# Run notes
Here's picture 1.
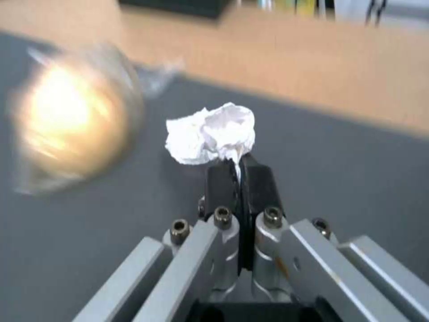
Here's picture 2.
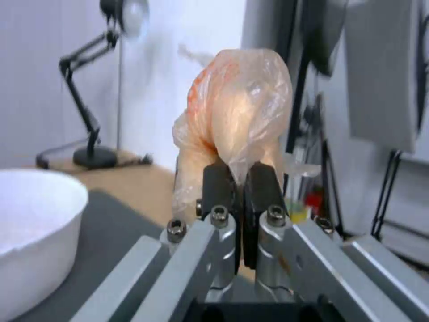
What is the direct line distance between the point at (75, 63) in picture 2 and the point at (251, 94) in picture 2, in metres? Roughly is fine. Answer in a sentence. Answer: The point at (251, 94) in picture 2 lies at a distance from the point at (75, 63) in picture 2 of about 0.81 meters.
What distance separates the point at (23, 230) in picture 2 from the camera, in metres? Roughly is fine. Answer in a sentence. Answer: The range from the camera to the point at (23, 230) in picture 2 is 0.40 meters.
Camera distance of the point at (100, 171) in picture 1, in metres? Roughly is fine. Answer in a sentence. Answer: The photo places the point at (100, 171) in picture 1 at a depth of 0.17 meters.
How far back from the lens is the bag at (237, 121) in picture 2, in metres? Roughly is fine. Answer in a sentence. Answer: The camera's distance to the bag at (237, 121) in picture 2 comes out to 0.13 meters.
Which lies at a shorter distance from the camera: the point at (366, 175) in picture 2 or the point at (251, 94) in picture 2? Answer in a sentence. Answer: Between the point at (366, 175) in picture 2 and the point at (251, 94) in picture 2, the lens is nearest to the point at (251, 94) in picture 2.
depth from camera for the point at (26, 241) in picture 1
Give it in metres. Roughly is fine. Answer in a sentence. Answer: From the lens, the point at (26, 241) in picture 1 is about 0.14 meters away.
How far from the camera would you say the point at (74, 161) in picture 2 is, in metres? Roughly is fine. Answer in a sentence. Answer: The point at (74, 161) in picture 2 sits 0.70 meters from the camera.
